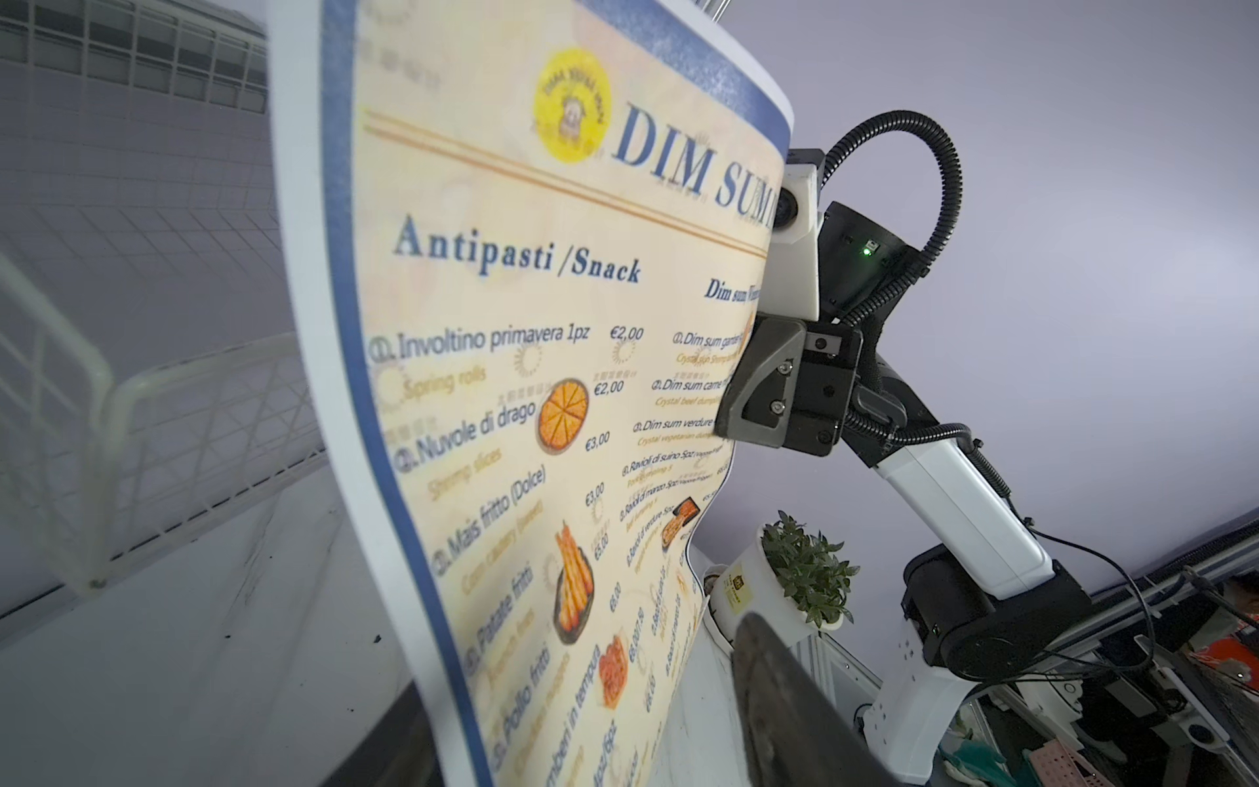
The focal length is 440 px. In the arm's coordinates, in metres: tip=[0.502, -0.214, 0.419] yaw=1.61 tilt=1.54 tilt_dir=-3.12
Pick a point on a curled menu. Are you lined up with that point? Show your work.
Curled menu: at (531, 159)
Going straight down, the gripper lands at: (560, 698)
Offset right in the image ≈ -0.060 m
Offset up in the image ≈ 0.025 m
Image right, in the arm's axes = (cos(yaw), sin(yaw)) = (cos(1.61), sin(1.61)) = (-0.039, 0.999)
Image up, in the arm's axes = (-sin(yaw), cos(yaw)) = (-0.999, -0.039)
Move = offset right × image right + offset up × image up = -0.060 × (-0.039, 0.999) + 0.025 × (-0.999, -0.039) = (-0.023, -0.061) m
Goal = tip + move = (0.502, -0.214) + (-0.023, -0.061) = (0.479, -0.275) m
Length of the move = √((-0.023)² + (-0.061)²) = 0.065 m
Lined up (within 0.02 m)? 0.065 ≥ 0.02, so no
